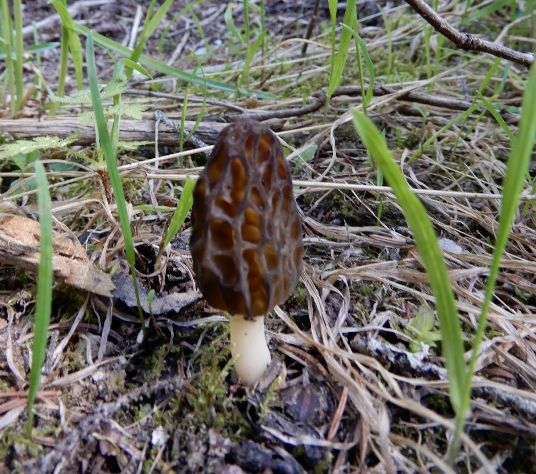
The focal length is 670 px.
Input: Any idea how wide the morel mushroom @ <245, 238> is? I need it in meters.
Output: 0.033m
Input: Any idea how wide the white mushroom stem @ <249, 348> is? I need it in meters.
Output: 0.012m
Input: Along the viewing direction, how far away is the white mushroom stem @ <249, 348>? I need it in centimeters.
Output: 21.6cm
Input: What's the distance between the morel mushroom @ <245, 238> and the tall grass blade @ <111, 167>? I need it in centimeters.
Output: 5.0cm
